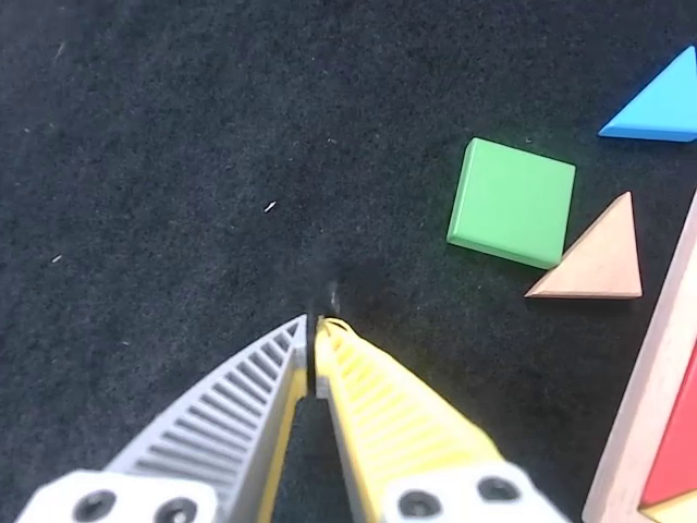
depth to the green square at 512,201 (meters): 0.155
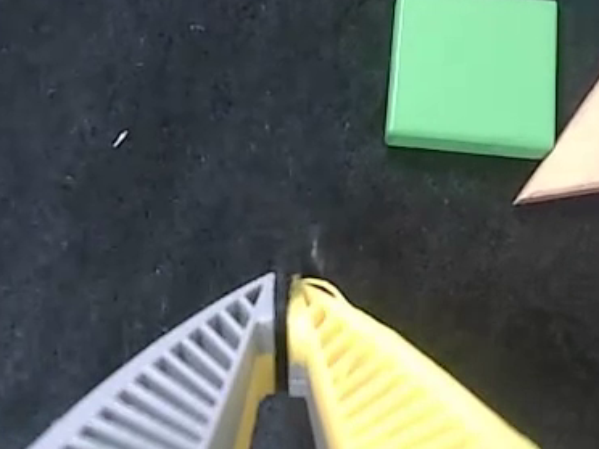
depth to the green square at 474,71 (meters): 0.152
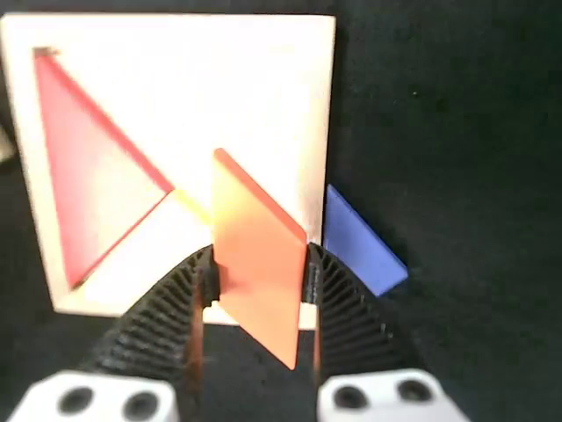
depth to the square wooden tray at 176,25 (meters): 0.137
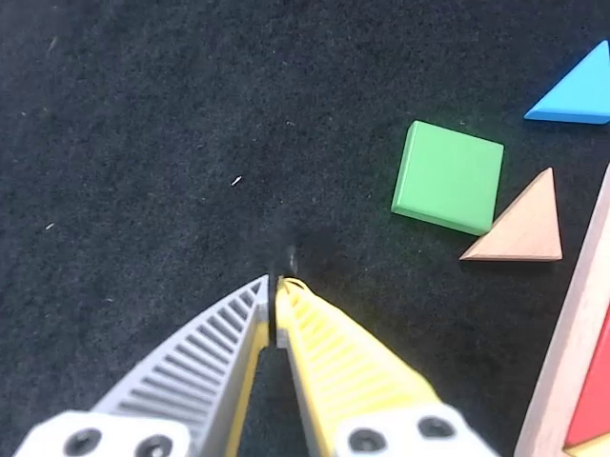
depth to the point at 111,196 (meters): 0.158
